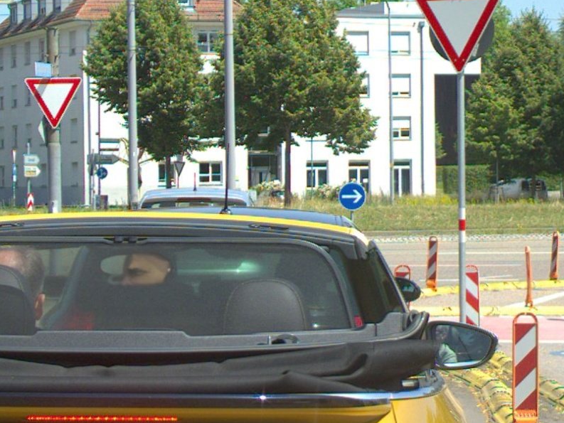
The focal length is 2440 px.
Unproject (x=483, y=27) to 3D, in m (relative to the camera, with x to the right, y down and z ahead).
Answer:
(1.78, -1.61, 21.50)

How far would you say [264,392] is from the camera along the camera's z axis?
4.81 metres

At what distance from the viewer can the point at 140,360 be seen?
15.9 feet

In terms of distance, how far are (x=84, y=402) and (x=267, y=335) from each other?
107 centimetres

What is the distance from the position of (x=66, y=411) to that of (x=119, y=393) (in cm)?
13

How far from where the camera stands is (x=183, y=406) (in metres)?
4.69

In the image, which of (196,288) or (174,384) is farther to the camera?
(196,288)

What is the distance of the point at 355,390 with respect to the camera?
15.5ft

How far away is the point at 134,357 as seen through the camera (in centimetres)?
492

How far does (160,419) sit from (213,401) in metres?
0.12

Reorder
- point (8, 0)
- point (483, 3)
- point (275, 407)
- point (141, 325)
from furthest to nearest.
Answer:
point (8, 0), point (483, 3), point (141, 325), point (275, 407)

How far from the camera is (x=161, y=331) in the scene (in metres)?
5.72

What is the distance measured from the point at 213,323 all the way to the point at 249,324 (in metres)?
0.09

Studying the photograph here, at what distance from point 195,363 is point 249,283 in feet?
0.75

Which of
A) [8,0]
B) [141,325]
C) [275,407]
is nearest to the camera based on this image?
[275,407]

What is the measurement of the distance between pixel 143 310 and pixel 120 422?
123 centimetres

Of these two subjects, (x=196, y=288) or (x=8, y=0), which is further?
(x=8, y=0)

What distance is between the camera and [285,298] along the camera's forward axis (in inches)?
225

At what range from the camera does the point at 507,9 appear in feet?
70.3

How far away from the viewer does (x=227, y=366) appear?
489 cm

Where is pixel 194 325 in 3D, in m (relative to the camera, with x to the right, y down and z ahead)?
(-0.21, 0.27, 5.73)

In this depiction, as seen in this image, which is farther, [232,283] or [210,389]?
[232,283]

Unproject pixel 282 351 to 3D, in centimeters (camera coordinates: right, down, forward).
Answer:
(0, 33, 570)
